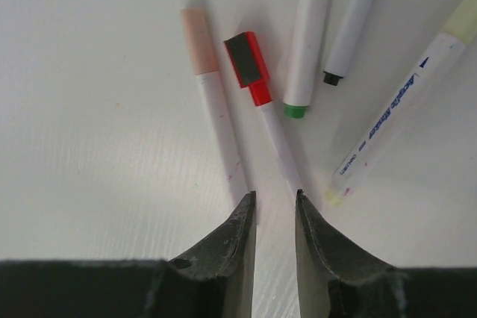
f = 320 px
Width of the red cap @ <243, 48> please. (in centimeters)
1.5 centimeters.
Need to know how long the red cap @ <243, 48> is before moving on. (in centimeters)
3.4 centimeters.
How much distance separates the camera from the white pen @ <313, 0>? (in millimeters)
142 millimeters.
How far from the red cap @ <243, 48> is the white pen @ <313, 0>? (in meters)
0.038 meters.
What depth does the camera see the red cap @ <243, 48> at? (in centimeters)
15.0 centimeters.
